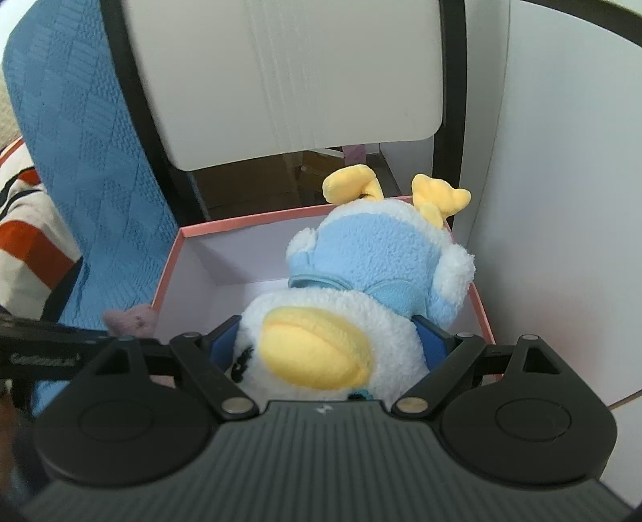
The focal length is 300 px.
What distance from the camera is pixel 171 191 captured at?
0.28 m

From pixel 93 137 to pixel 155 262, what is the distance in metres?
0.22

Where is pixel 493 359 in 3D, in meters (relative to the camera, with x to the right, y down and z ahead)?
(0.050, 0.032, 0.075)

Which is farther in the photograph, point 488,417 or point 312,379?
point 312,379

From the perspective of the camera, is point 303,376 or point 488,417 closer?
point 488,417

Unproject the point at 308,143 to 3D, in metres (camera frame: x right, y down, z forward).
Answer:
(-0.015, -0.089, 0.232)

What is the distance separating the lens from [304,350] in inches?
3.45

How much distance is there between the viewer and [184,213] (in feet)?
1.00

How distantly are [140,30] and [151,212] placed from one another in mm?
234

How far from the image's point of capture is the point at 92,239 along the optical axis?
399 mm

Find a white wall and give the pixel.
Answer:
[562,200]

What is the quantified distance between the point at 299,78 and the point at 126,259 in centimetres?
41.5

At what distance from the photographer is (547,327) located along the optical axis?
0.854 feet

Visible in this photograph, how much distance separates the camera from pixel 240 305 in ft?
1.19

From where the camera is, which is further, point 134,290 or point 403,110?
point 134,290

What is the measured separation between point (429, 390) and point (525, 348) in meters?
0.04

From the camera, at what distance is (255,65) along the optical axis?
0.19 metres

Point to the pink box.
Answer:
[240, 221]

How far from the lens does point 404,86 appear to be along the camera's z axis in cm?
19.2
